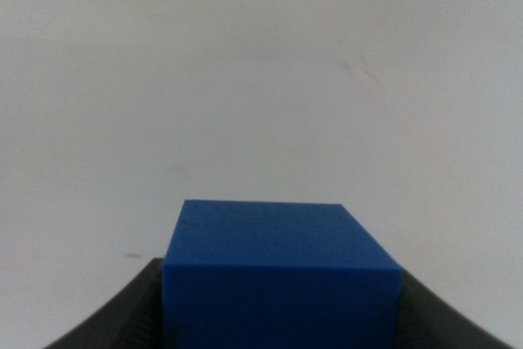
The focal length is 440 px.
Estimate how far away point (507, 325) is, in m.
0.321
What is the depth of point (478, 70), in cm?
31.6
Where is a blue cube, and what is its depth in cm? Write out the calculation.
Pixel: (282, 276)
Edge pixels: (164, 274), (401, 274)
Size in the image = 401 - 164 = 237 px
True size ≈ 5.5 cm
Distance = focal length * true size / size in the image = 440 * 5.5 / 237 = 10.2 cm
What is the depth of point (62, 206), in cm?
26.8
